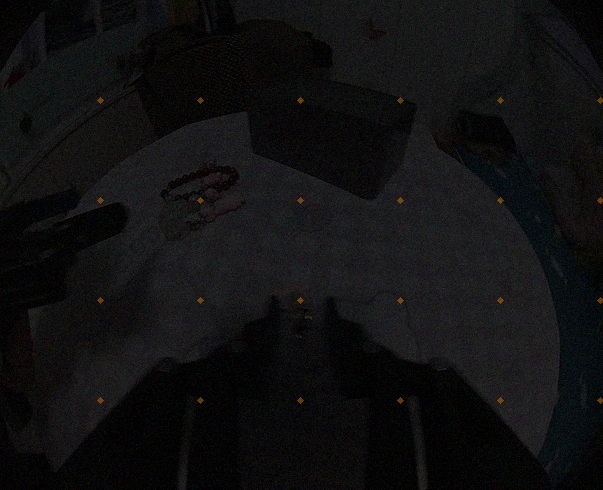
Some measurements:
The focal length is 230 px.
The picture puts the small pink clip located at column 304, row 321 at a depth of 120 mm.
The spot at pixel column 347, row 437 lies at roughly 84 mm from the camera.
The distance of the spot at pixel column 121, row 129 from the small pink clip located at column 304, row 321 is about 884 mm.
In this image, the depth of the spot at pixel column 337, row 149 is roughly 168 mm.
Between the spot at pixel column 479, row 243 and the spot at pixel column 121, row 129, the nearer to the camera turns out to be the spot at pixel column 479, row 243.
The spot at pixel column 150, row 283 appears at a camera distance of 139 mm.
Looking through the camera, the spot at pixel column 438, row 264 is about 145 mm away.
